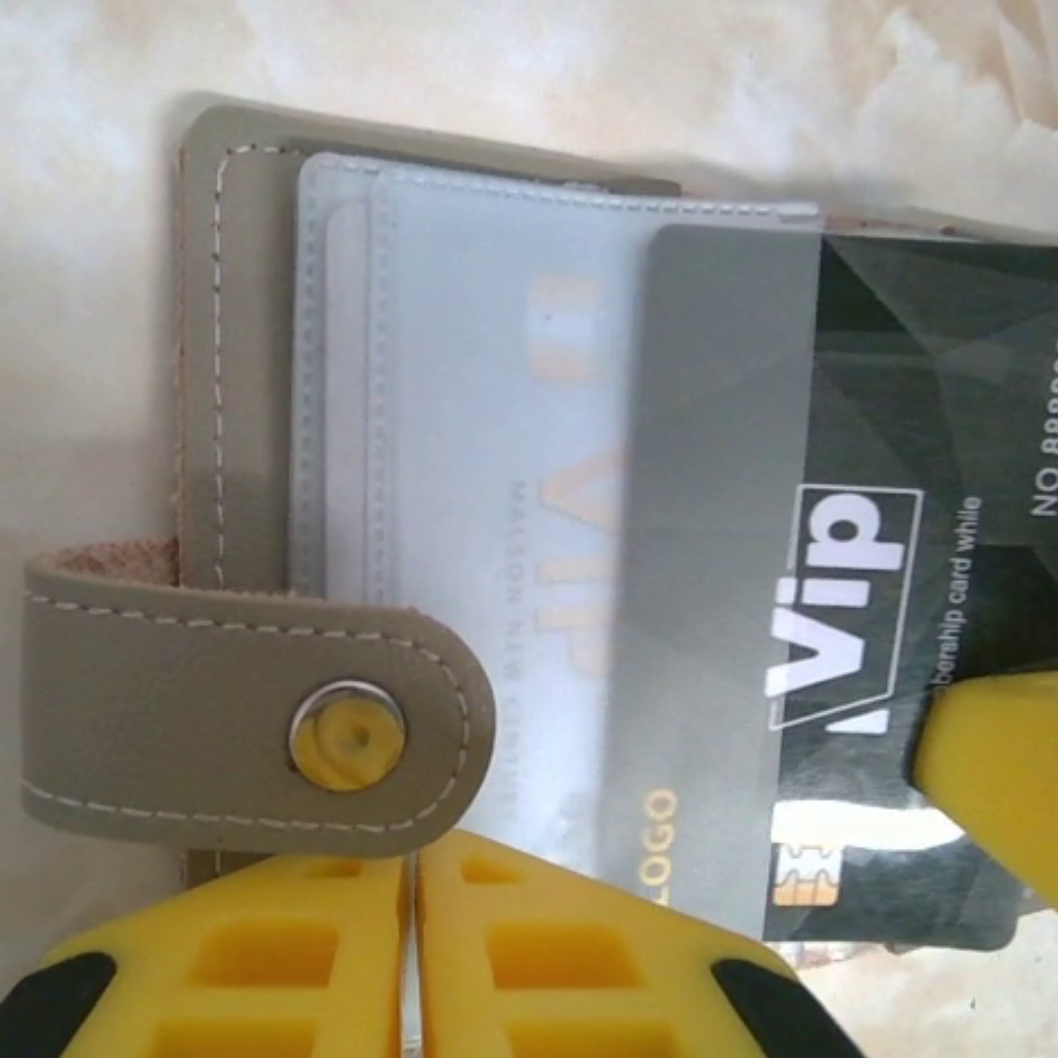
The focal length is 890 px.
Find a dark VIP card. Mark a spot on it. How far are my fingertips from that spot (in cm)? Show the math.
Where the fingertips would meet: at (413, 867), depth: about 9.4 cm
Dark VIP card: at (866, 415), depth: about 9.9 cm
Ahead = object depth - fingertip depth = 9.9 - 9.4 = 0.5 cm
Right of the fingertips: about 5.1 cm
Down from the fingertips: about -4.9 cm
Straight-line distance = sqrt(ahead^2 + right^2 + down^2) = sqrt(0.5^2 + 5.1^2 + (-4.9)^2) = 7.1 cm
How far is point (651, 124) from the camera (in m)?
0.11
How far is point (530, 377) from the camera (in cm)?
9.2
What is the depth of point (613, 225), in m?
0.09
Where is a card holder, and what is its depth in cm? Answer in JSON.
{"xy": [175, 655], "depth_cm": 7.2}
